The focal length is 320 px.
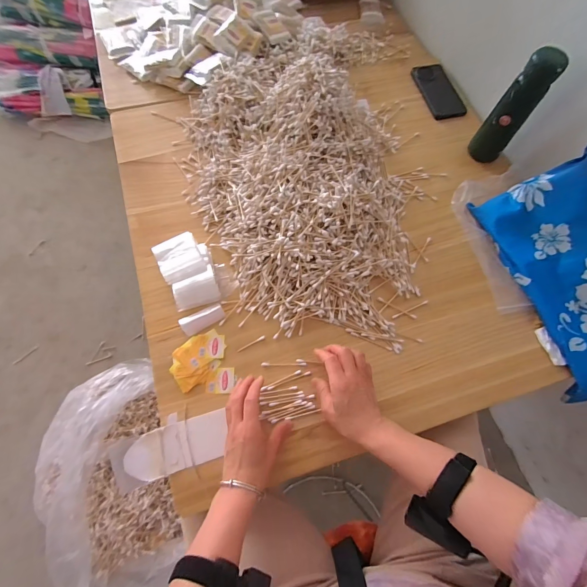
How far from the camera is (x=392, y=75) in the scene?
69.7 cm

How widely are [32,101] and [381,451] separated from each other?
1.66 m

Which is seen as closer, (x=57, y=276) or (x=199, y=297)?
(x=199, y=297)

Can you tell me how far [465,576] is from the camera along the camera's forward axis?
1.212ft

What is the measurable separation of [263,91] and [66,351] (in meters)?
0.89

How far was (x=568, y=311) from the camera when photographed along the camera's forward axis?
47.4 centimetres

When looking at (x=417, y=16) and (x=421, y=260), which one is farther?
(x=417, y=16)

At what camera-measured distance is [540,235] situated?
51.7 centimetres

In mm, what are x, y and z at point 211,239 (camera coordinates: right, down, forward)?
(-143, -94, 556)

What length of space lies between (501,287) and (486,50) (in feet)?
1.65

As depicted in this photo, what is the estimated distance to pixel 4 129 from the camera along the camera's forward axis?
1.26m

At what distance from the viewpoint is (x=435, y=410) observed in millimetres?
466

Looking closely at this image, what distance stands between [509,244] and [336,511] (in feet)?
2.38

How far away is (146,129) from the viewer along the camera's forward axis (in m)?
0.64

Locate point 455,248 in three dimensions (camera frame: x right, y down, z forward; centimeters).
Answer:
(27.6, -7.6, 54.5)

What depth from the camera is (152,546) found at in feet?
2.24

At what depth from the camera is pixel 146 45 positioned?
0.69 meters

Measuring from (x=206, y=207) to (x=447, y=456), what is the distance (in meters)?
0.52

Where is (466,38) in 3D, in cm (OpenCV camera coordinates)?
(36.8, -54.4, 68.1)

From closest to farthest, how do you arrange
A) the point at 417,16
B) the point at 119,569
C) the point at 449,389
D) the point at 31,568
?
the point at 449,389 < the point at 119,569 < the point at 417,16 < the point at 31,568

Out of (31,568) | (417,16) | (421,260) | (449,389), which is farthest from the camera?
(31,568)

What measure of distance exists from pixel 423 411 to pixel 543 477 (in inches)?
19.12

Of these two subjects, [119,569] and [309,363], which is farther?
[119,569]
